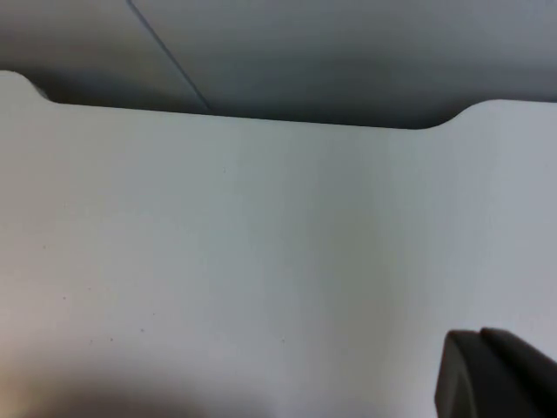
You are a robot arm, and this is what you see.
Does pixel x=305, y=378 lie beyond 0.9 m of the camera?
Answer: No.
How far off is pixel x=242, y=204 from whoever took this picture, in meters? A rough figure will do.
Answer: Approximately 0.45 m.
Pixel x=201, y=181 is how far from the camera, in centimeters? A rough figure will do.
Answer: It's about 46 cm away.
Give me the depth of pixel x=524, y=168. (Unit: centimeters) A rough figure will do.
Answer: Depth: 41 cm.
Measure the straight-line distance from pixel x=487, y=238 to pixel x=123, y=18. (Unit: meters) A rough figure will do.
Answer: Approximately 0.35 m.
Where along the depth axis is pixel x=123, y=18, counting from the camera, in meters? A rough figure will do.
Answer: About 0.46 m from the camera.
